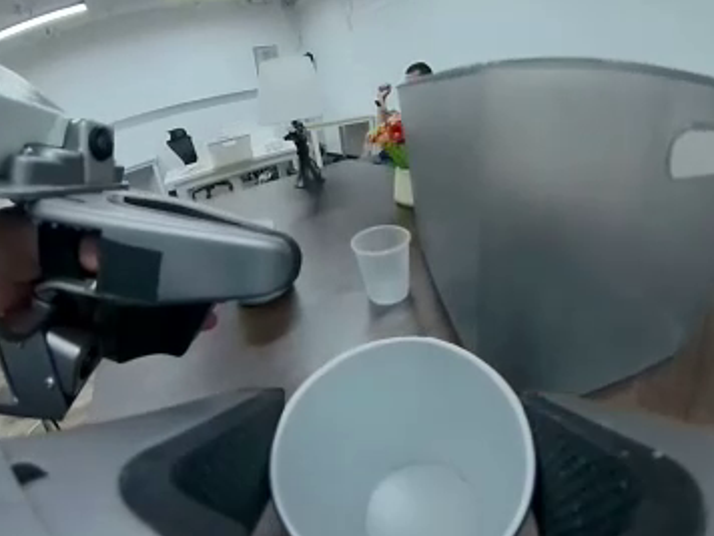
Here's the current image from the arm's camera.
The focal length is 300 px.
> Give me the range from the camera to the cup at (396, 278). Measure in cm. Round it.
approximately 34 centimeters
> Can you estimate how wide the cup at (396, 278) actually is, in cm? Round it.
approximately 5 centimeters
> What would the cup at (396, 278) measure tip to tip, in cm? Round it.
approximately 9 centimeters
